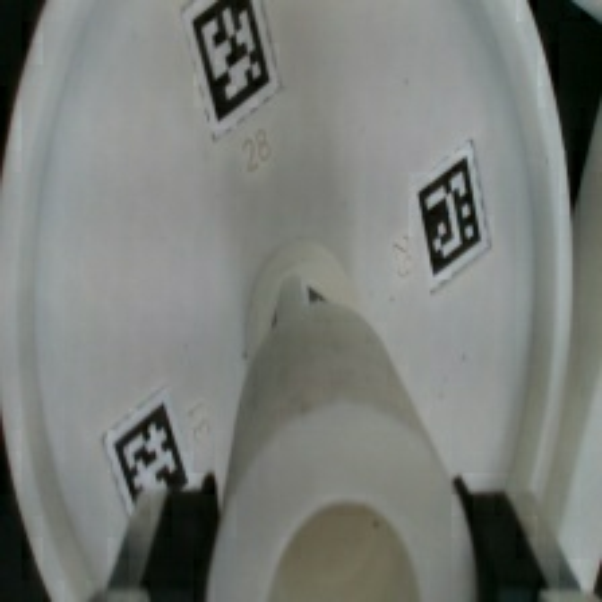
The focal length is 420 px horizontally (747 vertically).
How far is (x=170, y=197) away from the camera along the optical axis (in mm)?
149

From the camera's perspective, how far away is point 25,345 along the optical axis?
0.470ft

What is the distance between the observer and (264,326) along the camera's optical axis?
0.485ft

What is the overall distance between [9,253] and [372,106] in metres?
0.124

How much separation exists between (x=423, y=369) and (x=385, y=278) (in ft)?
0.088

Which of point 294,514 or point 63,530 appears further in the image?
point 63,530

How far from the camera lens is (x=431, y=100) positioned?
6.19 inches

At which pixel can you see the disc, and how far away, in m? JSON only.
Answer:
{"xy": [162, 243], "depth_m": 0.150}

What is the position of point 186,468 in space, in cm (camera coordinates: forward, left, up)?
(16.1, 4.5, -3.7)

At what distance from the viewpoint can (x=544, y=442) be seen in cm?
16.7

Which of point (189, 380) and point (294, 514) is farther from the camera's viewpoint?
point (189, 380)

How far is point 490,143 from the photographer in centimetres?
16.2

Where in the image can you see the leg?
(337, 431)

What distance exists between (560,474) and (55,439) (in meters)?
0.191

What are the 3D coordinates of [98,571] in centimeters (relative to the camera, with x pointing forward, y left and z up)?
(16.0, 7.8, -5.8)

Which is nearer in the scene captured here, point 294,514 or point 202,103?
point 294,514

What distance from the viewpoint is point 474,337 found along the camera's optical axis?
0.170 m

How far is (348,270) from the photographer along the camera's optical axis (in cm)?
16.1

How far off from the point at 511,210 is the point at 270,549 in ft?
0.449
